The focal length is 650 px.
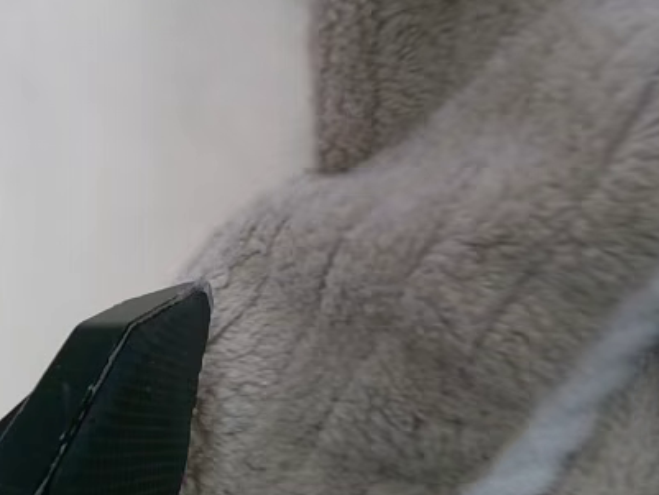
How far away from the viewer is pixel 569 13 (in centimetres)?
8.2

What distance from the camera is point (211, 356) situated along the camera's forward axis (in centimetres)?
9.9

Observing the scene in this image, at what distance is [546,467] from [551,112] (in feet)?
0.149

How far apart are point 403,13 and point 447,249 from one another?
0.035 metres

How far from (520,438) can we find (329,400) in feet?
0.083

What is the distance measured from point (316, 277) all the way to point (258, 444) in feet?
0.082

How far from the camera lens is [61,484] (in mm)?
60

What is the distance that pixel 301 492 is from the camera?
87 millimetres

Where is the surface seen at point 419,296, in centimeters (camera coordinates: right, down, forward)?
(1.1, 0.6, 8.2)

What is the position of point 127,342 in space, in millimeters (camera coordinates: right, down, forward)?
(-23, 11, 74)

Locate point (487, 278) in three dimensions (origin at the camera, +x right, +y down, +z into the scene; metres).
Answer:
(0.020, 0.004, 0.080)

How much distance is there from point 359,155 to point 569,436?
0.049m

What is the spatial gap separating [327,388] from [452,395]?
1.7cm

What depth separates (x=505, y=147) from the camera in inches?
3.24

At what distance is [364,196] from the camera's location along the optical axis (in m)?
0.092

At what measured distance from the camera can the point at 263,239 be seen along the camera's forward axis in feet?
0.328

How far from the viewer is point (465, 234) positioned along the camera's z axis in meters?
0.080

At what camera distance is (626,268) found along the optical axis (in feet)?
0.257
